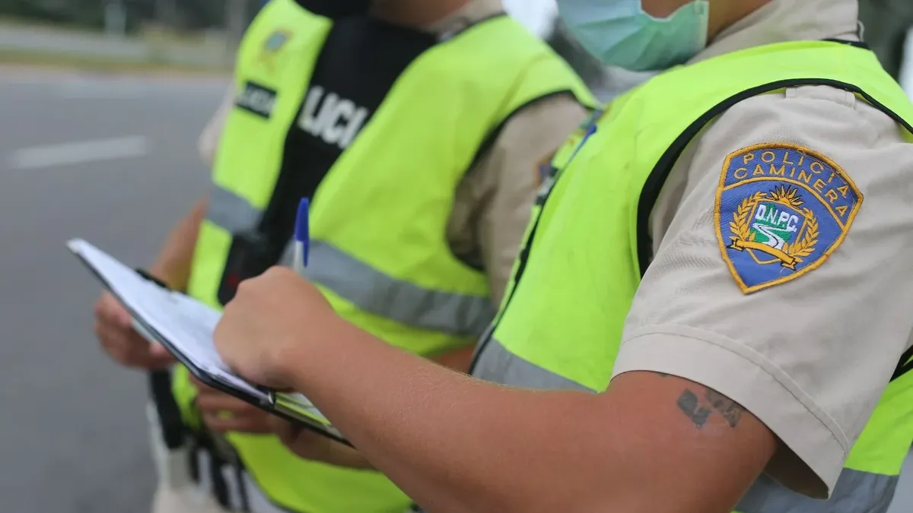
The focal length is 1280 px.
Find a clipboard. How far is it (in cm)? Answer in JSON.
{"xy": [179, 343], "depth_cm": 89.2}
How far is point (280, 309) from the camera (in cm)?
85.0
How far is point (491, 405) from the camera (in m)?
0.691
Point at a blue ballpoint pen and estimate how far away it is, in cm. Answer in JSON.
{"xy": [301, 236], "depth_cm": 97.4}
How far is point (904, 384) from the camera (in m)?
0.760
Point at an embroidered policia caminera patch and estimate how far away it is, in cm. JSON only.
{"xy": [781, 213], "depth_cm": 67.8}
